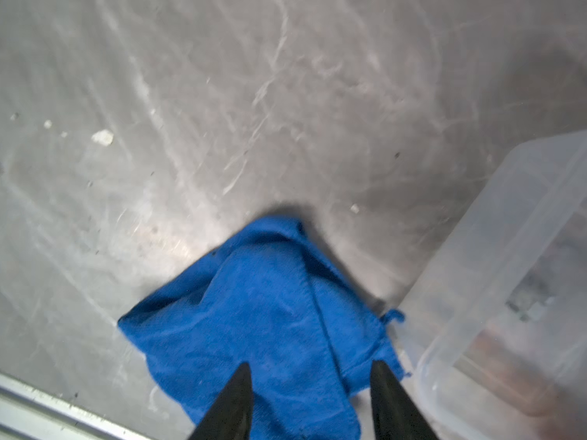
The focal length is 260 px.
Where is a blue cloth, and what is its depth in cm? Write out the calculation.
Pixel: (262, 322)
Edge pixels: (189, 267), (360, 428)
Size in pixels = √((360 - 189)² + (428 - 267)²) = 235 px
Physical size ≈ 17.5 cm
Distance from the camera = focal length × physical size / size in pixels = 260 × 17.5 / 235 = 19.4 cm
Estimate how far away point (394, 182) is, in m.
0.185
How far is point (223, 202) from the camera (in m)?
0.186
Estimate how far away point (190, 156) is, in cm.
18.1
